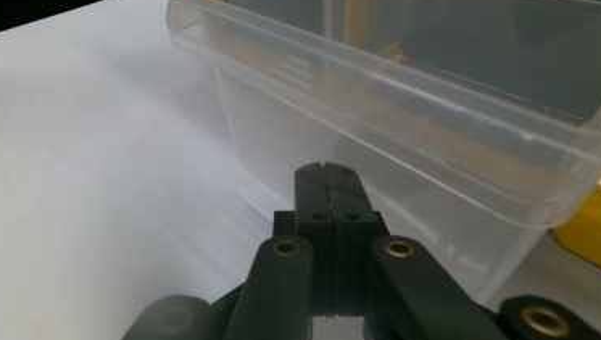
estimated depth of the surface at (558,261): 153 mm.
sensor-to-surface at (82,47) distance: 325 mm.
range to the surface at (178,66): 291 mm.
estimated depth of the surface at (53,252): 165 mm.
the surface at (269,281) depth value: 62 mm.
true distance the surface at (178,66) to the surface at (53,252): 179 mm.
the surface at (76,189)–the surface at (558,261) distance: 243 mm.
